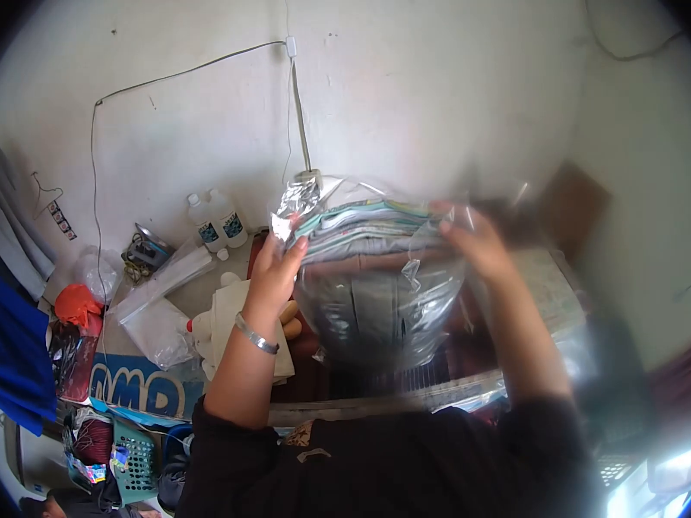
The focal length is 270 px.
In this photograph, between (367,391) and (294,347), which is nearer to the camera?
(367,391)

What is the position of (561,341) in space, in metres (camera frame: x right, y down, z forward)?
(0.466, 0.173, 0.412)

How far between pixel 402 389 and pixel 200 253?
2.629ft

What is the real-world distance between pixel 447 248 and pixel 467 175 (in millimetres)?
602

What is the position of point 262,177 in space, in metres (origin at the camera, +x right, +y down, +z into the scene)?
(-0.255, -0.255, 0.769)

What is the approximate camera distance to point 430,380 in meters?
0.524

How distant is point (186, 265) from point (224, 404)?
0.711 metres

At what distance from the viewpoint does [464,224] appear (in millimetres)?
310

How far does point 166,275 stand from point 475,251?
94.7cm

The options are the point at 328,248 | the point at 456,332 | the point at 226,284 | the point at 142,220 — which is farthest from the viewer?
the point at 142,220

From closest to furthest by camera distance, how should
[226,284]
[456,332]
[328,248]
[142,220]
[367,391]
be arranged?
[328,248]
[367,391]
[456,332]
[226,284]
[142,220]

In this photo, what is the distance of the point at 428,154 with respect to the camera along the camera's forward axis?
749 millimetres

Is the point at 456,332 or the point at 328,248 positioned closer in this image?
the point at 328,248

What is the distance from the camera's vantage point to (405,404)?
50.2 centimetres

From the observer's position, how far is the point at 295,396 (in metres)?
0.565

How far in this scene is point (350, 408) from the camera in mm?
517

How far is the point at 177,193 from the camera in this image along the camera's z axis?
0.749 meters

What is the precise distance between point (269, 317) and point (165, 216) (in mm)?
777

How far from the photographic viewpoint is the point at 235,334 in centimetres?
30.9

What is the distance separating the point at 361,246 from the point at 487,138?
711mm

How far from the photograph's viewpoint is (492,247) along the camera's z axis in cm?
29.8

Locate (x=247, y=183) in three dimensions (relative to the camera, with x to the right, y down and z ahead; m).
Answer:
(-0.306, -0.237, 0.768)
